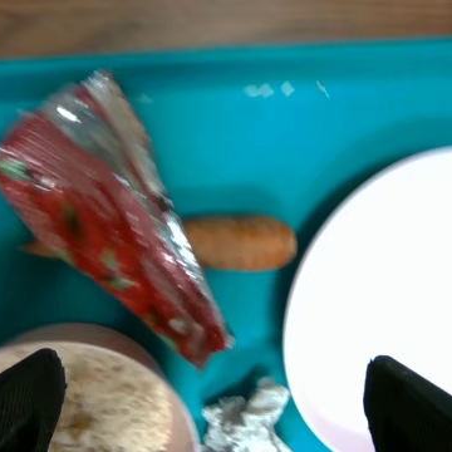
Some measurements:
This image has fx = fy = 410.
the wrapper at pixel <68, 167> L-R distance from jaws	Left 0.058 m
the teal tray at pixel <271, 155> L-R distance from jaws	Right 0.029 m
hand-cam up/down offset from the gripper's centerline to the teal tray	Up 0.014 m
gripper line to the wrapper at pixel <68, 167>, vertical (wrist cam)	Up 0.023 m
